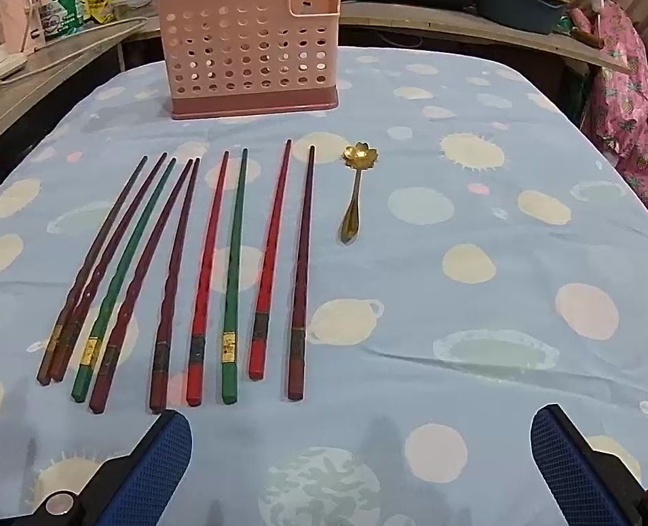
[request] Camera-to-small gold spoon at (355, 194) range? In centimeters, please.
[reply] It's about 31.5 cm away.
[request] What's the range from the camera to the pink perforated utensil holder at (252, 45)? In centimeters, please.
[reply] Roughly 37.9 cm.
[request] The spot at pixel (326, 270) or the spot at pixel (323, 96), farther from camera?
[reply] The spot at pixel (323, 96), it's more distant.
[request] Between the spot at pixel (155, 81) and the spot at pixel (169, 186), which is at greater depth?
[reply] The spot at pixel (155, 81) is the more distant one.
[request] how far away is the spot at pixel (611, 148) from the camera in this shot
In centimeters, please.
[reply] 84.7 cm or so.
